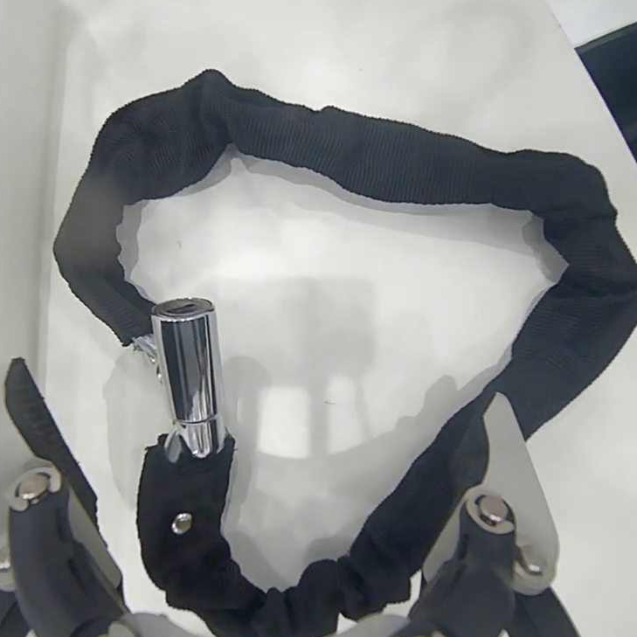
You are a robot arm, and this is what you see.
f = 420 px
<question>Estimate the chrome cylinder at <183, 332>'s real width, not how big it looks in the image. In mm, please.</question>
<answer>18 mm.</answer>
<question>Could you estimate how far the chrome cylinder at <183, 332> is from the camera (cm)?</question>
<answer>11.8 cm.</answer>
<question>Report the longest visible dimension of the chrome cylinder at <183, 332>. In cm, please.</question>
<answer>5.0 cm.</answer>
